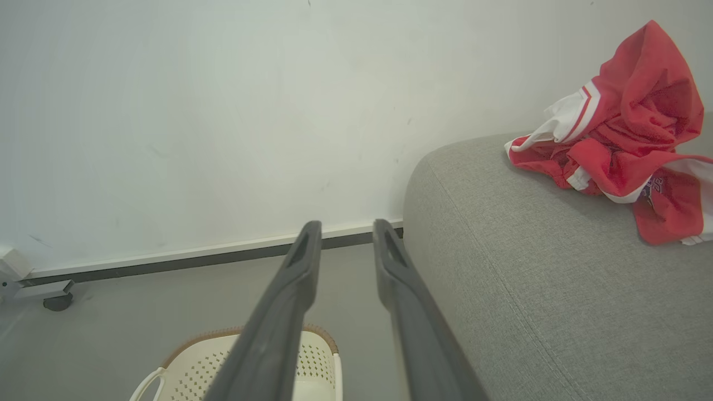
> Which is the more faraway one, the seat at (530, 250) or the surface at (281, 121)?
The surface at (281, 121)
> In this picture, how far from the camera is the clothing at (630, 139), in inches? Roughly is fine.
Approx. 11 in
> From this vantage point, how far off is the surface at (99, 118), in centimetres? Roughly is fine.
Approx. 57 cm
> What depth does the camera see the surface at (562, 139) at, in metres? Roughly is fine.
Approx. 0.32 m
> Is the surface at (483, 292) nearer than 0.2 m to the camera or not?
No
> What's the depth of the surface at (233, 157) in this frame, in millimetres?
Approx. 642 mm
